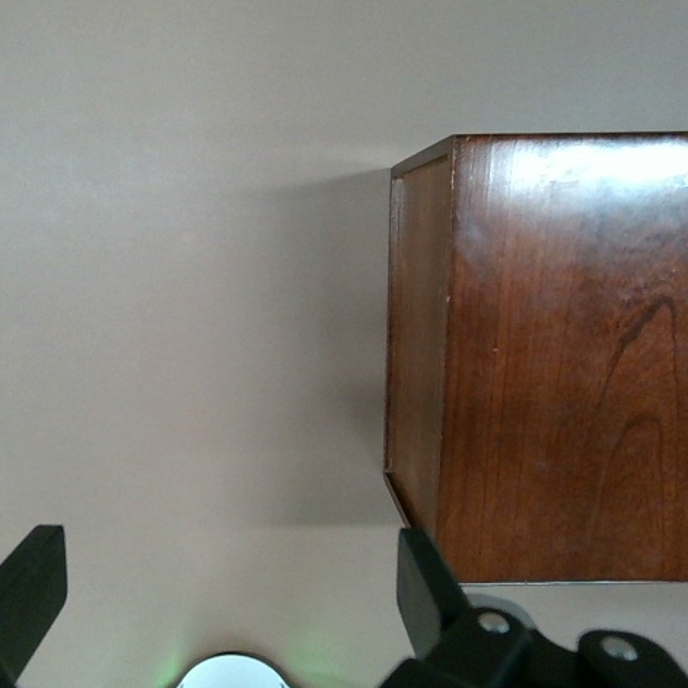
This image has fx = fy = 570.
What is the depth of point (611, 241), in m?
0.395
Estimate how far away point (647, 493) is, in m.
0.431
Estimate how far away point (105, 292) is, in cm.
61.6
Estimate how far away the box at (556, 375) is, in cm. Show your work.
Physical size ≈ 33.7 cm
Endpoints: (556, 134), (556, 579)
Size in the image = 579 - 134 = 445 px
Depth = focal length * physical size / size in the image = 570 * 33.7 / 445 = 43.2 cm
